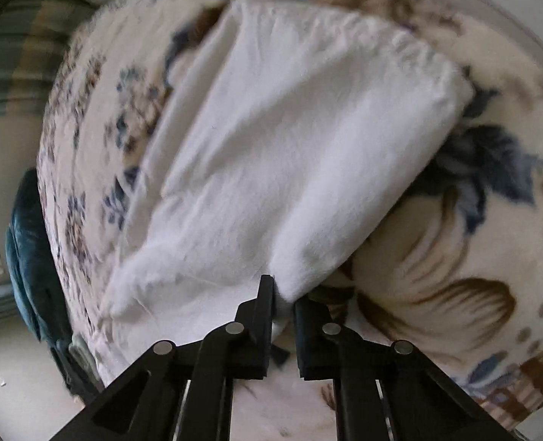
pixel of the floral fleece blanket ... column 474, row 268
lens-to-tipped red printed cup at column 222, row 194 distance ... not in view
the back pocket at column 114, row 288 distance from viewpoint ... no back pocket in this image
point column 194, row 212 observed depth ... 17.8 centimeters
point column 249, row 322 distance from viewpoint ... 9.2 centimeters
